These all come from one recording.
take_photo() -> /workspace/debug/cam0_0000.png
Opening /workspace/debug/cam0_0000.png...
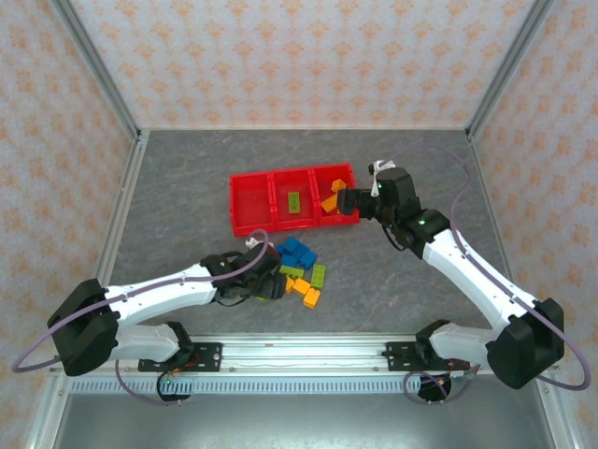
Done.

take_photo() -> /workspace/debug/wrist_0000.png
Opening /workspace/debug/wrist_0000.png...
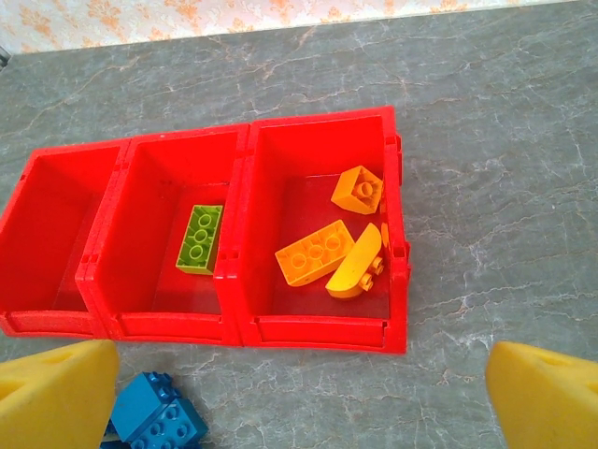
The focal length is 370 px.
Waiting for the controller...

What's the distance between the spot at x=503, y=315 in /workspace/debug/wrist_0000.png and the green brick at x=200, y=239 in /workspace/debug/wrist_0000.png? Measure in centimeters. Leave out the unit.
26.5
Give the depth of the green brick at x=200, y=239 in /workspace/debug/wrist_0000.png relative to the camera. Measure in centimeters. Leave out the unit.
34.8
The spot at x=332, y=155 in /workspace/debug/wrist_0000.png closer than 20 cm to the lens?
No
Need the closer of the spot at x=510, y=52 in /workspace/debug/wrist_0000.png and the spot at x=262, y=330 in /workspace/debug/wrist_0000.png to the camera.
spot at x=262, y=330 in /workspace/debug/wrist_0000.png
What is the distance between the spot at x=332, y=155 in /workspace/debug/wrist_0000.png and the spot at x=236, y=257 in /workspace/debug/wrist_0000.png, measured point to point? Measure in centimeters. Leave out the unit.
13.2
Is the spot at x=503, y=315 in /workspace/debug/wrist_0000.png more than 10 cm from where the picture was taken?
Yes
